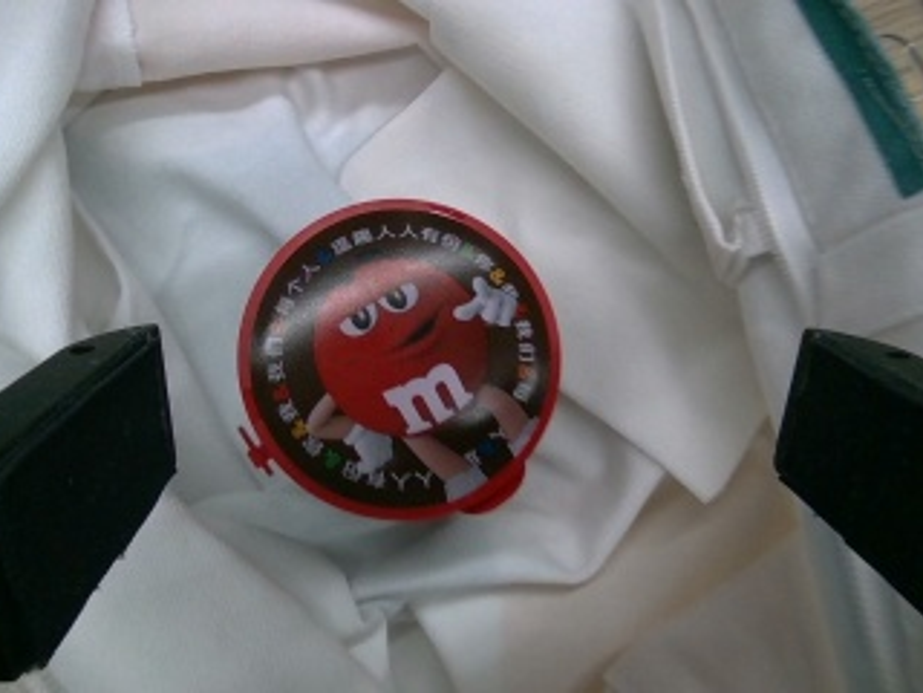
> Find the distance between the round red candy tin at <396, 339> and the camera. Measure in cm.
12.2
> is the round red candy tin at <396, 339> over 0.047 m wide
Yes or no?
Yes
